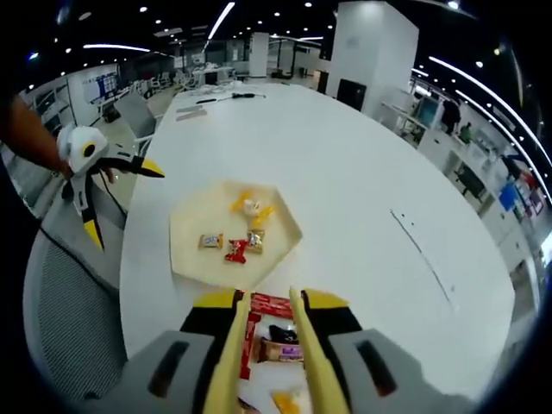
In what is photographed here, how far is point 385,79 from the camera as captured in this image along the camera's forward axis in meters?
1.77

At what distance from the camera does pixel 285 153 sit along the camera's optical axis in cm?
49.2

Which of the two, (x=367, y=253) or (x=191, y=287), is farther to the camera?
(x=367, y=253)

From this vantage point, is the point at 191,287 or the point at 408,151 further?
the point at 408,151

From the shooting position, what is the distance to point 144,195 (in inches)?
13.71

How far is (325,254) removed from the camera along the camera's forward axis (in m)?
0.29

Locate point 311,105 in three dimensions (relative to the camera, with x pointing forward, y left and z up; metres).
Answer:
(0.902, -0.228, 0.609)

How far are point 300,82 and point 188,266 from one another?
5.91m

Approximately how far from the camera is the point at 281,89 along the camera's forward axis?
47.54 inches

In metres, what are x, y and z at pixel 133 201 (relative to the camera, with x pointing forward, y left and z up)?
(0.333, 0.325, 0.023)

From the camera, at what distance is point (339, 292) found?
0.792 feet

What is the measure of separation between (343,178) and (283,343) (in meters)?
0.39

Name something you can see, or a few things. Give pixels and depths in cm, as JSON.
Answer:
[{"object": "tray", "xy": [185, 245], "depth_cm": 26.9}]

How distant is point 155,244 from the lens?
271 millimetres

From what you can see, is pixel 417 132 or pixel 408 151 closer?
pixel 408 151

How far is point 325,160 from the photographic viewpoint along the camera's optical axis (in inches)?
19.02

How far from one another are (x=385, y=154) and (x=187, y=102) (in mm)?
1131

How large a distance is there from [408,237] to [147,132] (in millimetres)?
1632
